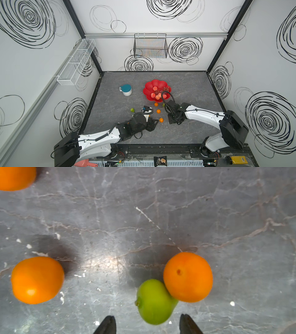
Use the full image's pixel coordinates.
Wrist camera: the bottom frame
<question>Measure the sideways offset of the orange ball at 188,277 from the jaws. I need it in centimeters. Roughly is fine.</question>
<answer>Close to 3 centimeters right.</answer>
